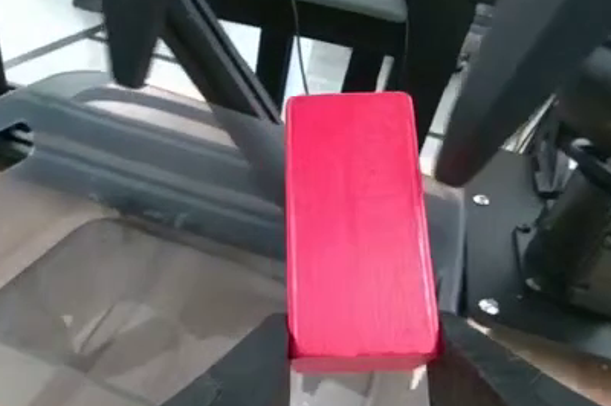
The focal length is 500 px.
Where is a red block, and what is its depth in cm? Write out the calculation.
Location: (361, 229)
Edge pixels: (357, 94), (364, 370)
Span in pixels = √((364 − 357)² + (370 − 94)²) = 276 px
Actual span ≈ 6.0 cm
Distance = focal length × actual span / span in pixels = 500 × 6.0 / 276 = 10.9 cm
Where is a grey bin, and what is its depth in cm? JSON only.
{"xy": [37, 264], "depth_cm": 24.3}
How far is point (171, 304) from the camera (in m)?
0.239
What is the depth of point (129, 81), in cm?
9.0
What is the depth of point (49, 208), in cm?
26.5
